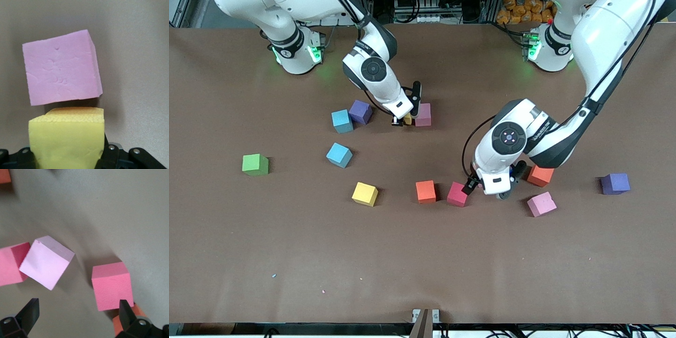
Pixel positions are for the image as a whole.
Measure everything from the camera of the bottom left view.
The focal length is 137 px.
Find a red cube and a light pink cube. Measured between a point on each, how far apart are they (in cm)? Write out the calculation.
Red cube: at (0, 267), depth ≈ 22.0 cm
Light pink cube: at (46, 262), depth ≈ 21.4 cm
Difference in the image plane ≈ 7.7 cm
Depth difference = 22.0 - 21.4 = 0.6 cm
Distance = √(difference in the image plane² + depth difference²) = √(7.7² + 0.6²) = 7.7 cm
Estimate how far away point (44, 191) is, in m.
0.246
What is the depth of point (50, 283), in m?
0.222
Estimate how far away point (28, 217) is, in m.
0.258
